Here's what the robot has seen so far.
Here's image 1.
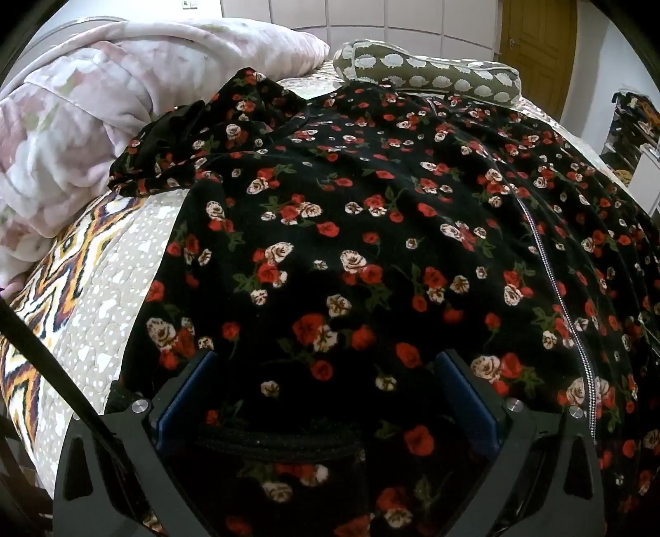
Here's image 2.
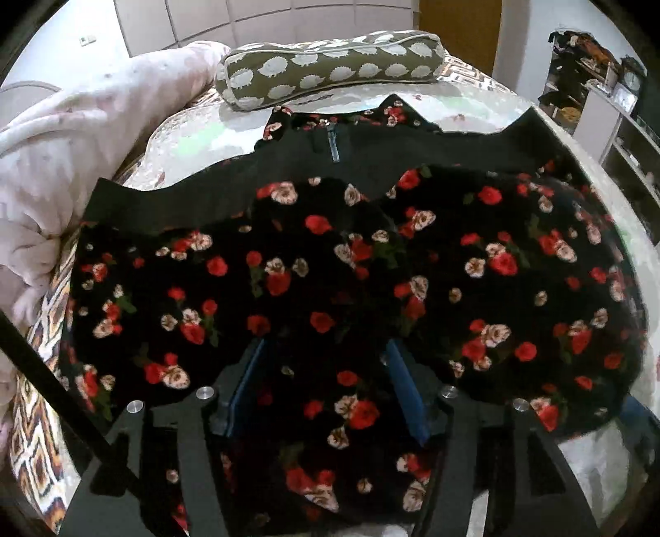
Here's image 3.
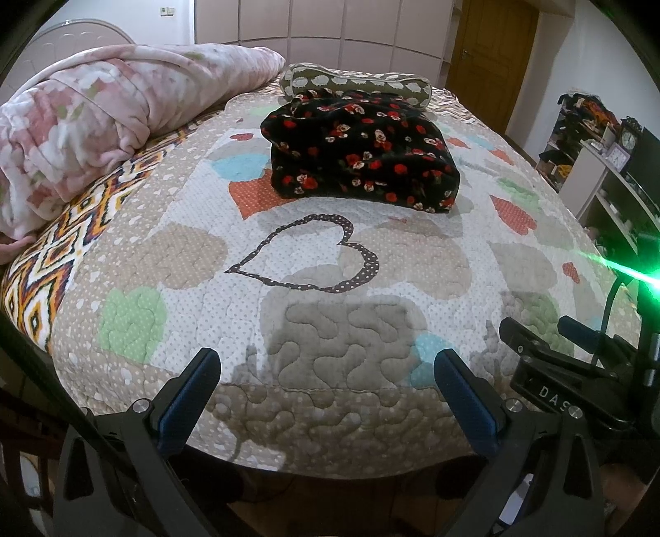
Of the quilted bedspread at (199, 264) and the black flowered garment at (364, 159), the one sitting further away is the black flowered garment.
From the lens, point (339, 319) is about 18.4 cm away.
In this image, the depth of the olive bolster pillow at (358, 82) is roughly 51.2 cm.
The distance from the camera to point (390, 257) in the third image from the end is 13.3 cm.
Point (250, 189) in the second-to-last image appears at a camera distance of 17.7 cm.
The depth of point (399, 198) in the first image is 15.9 cm.
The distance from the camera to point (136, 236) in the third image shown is 22.7 cm.
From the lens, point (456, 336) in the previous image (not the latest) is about 10.6 cm away.
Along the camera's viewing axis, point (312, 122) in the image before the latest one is 24.4 cm out.
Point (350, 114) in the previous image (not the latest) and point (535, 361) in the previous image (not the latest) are 29.8 cm apart.
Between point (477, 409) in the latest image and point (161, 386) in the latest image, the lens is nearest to point (477, 409) in the latest image.
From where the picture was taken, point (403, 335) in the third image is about 17.9 cm away.
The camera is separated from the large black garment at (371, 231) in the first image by 14.4 cm.
